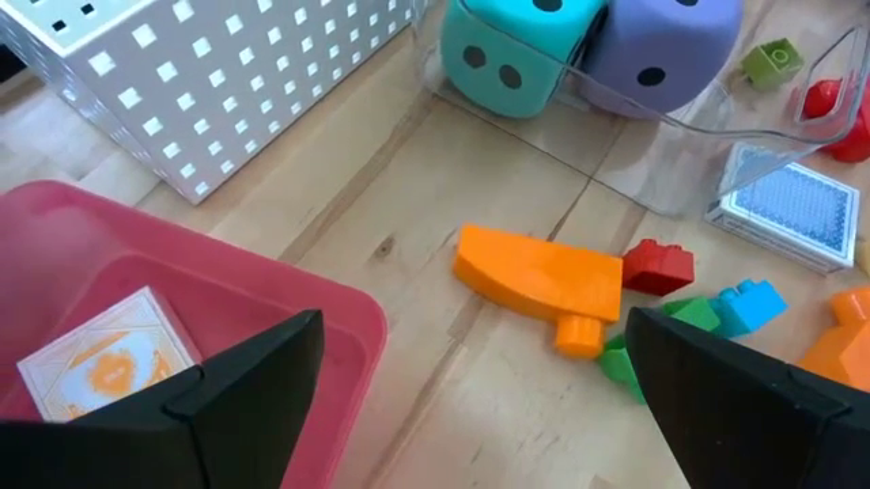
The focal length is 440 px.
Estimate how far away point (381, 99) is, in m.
0.32
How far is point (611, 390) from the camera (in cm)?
25.6
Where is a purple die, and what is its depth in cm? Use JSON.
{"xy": [665, 49], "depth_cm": 27.5}
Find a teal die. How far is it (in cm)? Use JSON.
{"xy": [524, 55], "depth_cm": 25.9}
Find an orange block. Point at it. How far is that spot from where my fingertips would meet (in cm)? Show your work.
Where the fingertips would meet: at (479, 326), depth ~ 11.0 cm
Orange block: at (536, 272), depth ~ 24.7 cm
Ahead = object depth - fingertip depth = 24.7 - 11.0 = 13.7 cm
Right of the fingertips ~ 4.4 cm
Down from the fingertips ~ -0.6 cm
Straight-line distance = sqrt(ahead**2 + right**2 + down**2) = sqrt(13.7**2 + 4.4**2 + (-0.6)**2) = 14.4 cm
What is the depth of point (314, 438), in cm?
23.2
